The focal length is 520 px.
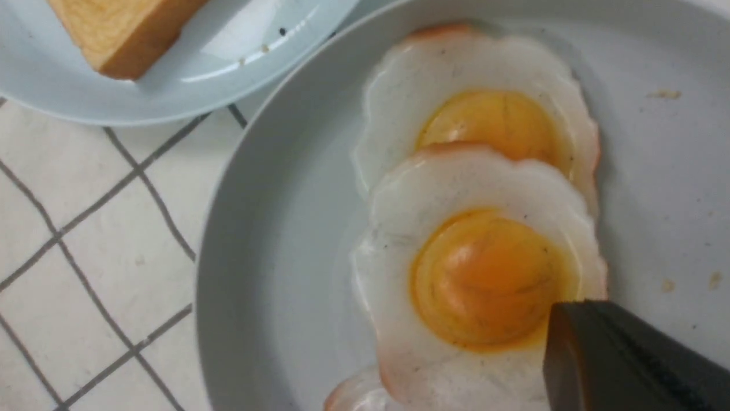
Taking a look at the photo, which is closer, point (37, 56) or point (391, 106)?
point (391, 106)

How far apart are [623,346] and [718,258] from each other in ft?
0.258

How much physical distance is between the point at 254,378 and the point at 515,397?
8.2cm

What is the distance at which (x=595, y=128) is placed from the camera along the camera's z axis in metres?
0.146

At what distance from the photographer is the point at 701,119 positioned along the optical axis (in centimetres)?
14.4

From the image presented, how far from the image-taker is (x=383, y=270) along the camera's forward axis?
5.88 inches

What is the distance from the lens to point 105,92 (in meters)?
0.176

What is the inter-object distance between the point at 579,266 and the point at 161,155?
5.37 inches

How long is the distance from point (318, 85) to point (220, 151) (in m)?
0.044

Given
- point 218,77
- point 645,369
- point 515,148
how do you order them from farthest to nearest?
point 218,77, point 515,148, point 645,369

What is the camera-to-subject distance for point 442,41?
14.7cm

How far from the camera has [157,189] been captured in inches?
7.10

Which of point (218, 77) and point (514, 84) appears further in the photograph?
point (218, 77)

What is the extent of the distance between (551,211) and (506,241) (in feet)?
0.048

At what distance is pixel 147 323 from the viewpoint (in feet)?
0.602

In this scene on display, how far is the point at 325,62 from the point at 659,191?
0.101m

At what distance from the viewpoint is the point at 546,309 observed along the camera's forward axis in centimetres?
13.8

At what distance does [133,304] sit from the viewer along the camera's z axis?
18.4 cm

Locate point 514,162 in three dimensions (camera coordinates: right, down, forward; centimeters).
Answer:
(4.1, -1.2, 14.2)

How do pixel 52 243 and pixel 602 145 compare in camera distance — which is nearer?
pixel 602 145

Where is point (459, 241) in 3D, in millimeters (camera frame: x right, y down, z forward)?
(25, 10, 140)

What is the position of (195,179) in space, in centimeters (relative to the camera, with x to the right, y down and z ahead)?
(-5.7, -0.9, 17.7)

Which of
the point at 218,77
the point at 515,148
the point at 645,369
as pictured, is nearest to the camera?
the point at 645,369
